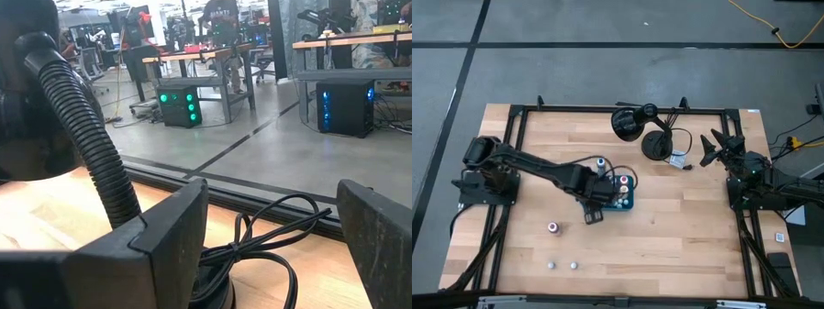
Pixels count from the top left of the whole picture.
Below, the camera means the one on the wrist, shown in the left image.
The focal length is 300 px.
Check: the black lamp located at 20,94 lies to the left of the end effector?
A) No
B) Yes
B) Yes

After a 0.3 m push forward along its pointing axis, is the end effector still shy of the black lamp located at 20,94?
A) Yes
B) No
B) No

